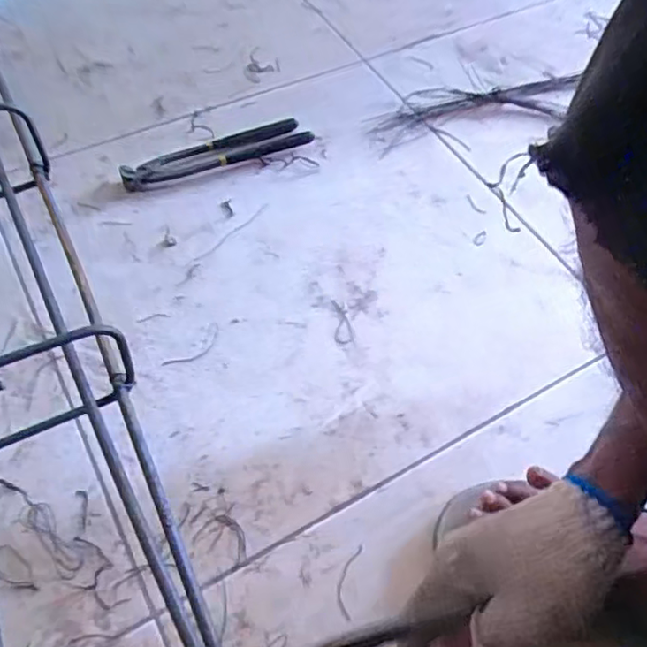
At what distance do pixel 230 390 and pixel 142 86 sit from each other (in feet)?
1.284

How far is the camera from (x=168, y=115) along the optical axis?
688 mm

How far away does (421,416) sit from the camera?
21.54 inches

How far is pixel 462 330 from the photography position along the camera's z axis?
0.610 metres

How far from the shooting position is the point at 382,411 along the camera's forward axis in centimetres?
54.8

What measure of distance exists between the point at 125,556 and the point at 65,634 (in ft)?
0.206

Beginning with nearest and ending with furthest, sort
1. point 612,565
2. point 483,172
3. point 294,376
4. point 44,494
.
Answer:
point 612,565 → point 44,494 → point 294,376 → point 483,172

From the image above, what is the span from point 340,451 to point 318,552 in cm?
8.5

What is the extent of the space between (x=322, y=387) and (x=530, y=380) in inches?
7.80

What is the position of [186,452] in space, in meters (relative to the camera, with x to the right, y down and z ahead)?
(-0.115, 0.108, 0.512)

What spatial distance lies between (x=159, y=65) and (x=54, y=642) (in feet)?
1.990

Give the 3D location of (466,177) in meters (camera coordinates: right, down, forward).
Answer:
(0.167, -0.171, 0.715)

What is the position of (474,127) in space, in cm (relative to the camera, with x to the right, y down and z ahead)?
(18.9, -24.5, 76.5)

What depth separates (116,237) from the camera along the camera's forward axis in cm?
60.8

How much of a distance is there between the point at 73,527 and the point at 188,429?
115 millimetres

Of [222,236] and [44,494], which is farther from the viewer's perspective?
[222,236]

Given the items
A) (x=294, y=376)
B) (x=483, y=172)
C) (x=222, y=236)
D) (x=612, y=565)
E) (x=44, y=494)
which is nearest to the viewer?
(x=612, y=565)

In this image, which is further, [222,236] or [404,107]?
[404,107]

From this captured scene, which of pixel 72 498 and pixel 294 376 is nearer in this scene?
pixel 72 498

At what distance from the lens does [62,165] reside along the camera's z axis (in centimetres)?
64.2

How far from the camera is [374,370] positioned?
57.2 cm

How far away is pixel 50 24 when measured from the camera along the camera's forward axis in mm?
700

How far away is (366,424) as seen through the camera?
539 mm
